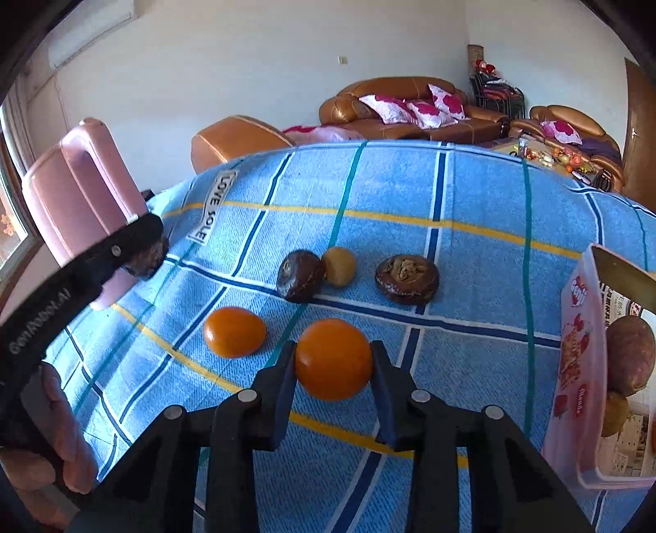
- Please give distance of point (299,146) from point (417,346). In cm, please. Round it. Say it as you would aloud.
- Twenty-four centimetres
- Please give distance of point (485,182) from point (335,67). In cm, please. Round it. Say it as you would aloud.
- Two hundred fifty-five centimetres
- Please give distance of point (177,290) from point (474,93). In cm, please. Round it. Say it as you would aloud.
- Four hundred seven centimetres
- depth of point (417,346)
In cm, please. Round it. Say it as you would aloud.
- Fourteen centimetres
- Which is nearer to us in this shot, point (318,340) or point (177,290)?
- Point (318,340)
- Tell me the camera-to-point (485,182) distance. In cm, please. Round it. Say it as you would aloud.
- Seventeen centimetres
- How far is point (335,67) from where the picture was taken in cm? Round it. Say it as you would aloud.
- One hundred seventy-seven centimetres
